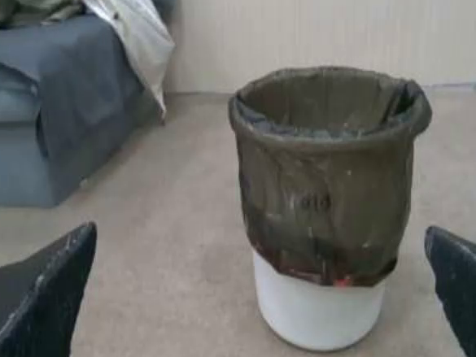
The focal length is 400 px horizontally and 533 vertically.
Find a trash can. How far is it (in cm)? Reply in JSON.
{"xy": [312, 246], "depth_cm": 48.2}
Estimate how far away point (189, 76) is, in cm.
152.3
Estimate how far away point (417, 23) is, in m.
1.332
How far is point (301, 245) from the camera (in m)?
0.486
